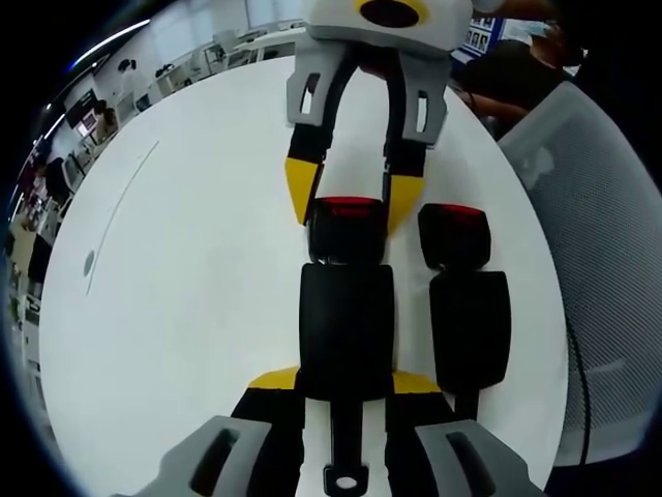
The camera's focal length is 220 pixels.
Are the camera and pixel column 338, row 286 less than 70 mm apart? no
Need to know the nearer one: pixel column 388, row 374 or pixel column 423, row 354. pixel column 388, row 374
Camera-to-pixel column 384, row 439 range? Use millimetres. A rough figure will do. 106
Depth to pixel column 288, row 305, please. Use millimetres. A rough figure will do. 141
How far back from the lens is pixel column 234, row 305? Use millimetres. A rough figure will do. 141
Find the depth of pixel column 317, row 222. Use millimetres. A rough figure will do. 140
